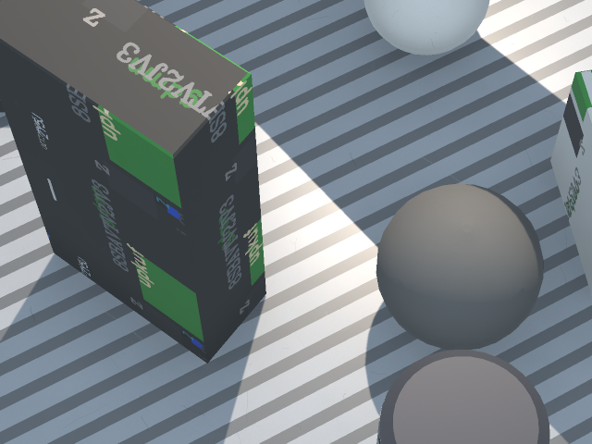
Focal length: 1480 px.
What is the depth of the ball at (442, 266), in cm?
57.6
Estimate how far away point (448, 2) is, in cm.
63.8
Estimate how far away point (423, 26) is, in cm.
64.3
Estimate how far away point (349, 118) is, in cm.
66.7
